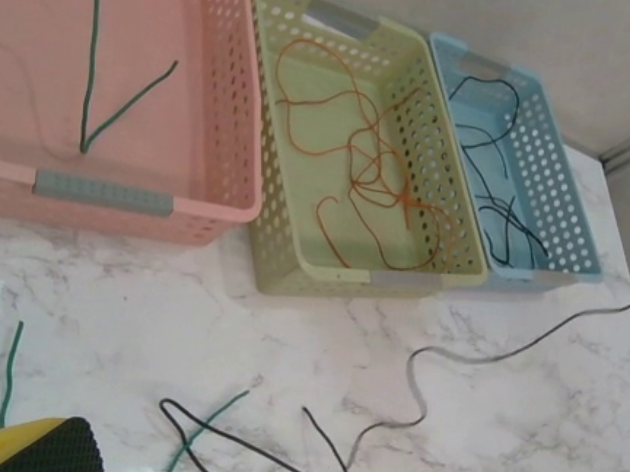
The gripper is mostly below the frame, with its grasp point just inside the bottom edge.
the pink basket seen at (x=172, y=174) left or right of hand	left
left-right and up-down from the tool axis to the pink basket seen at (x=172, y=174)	173 mm left, 80 mm down
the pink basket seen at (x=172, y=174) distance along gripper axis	379 mm
